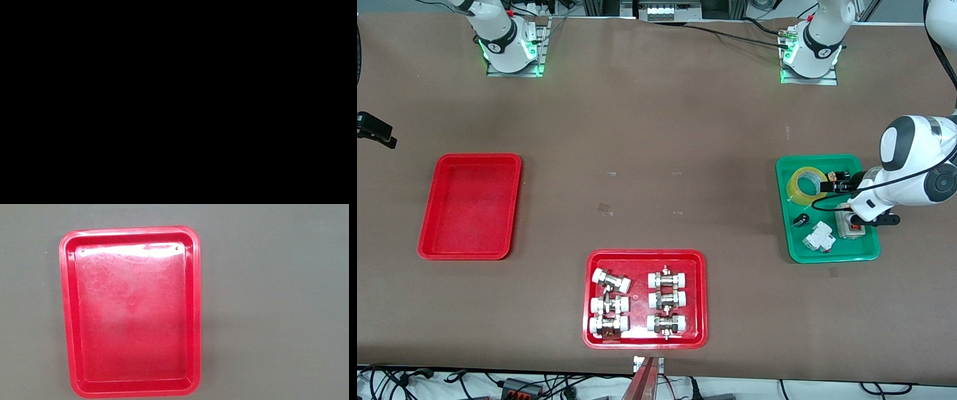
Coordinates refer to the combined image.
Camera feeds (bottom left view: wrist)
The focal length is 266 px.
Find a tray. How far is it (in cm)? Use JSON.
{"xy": [132, 311], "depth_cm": 54.1}
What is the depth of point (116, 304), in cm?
53.9
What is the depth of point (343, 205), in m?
0.503
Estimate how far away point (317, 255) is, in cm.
51.9
